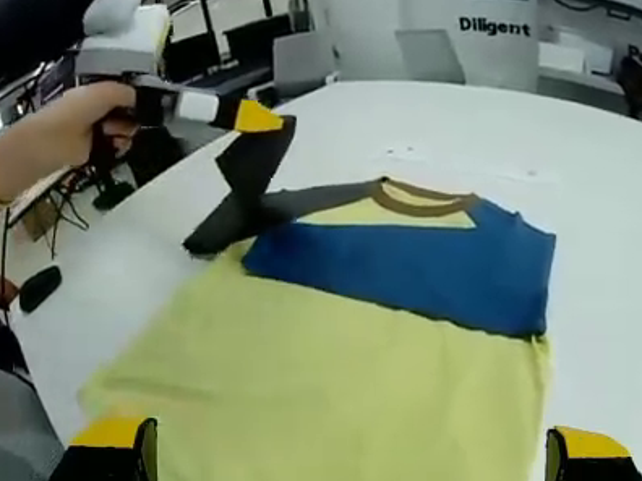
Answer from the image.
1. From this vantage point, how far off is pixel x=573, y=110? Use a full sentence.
The distance between the lens and pixel x=573, y=110 is 67.2 centimetres.
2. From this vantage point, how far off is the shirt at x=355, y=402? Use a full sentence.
The distance between the lens and the shirt at x=355, y=402 is 21.6 centimetres.
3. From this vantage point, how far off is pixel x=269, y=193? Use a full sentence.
The distance between the lens and pixel x=269, y=193 is 48.6 centimetres.
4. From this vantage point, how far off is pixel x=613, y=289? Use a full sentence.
The distance between the lens and pixel x=613, y=289 is 23.6 centimetres.
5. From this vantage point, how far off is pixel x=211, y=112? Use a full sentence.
The distance between the lens and pixel x=211, y=112 is 23.6 centimetres.
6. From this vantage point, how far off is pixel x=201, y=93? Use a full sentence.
The distance between the lens and pixel x=201, y=93 is 22.6 centimetres.
